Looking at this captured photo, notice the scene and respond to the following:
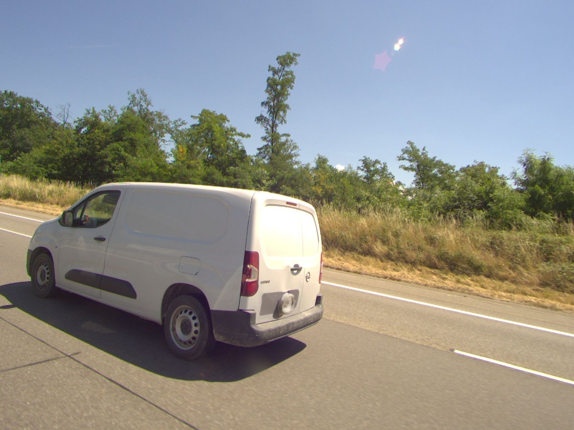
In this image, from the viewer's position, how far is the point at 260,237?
3.34 meters

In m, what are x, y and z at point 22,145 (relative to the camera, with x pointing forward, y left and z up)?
(60.11, 44.63, 11.31)

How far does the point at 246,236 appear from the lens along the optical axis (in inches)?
133

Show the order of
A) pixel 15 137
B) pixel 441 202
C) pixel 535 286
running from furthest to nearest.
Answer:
pixel 15 137
pixel 441 202
pixel 535 286

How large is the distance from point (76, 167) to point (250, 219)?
47532 mm

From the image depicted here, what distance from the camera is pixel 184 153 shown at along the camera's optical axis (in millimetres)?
39525

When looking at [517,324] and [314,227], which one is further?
[517,324]

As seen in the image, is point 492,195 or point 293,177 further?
point 293,177

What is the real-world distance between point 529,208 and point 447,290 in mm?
11703

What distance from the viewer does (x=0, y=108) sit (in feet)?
237

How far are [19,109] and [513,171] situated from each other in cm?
8722

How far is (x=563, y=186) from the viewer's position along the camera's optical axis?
21.2 meters

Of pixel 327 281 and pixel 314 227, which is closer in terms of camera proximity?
pixel 327 281

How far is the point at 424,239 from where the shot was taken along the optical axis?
15.7 metres

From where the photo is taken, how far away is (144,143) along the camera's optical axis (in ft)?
141

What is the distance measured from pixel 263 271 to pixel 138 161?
38.0 meters

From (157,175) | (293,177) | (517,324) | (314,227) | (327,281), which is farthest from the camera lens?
(157,175)

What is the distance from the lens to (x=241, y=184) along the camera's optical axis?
29.9 metres

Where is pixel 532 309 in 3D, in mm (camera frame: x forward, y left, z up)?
(10558, -7390, -2728)

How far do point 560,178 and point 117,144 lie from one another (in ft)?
138

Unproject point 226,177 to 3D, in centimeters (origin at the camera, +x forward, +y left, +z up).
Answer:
(2983, 510, 303)

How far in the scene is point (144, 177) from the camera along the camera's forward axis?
121 feet

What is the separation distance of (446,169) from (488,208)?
20.6 m
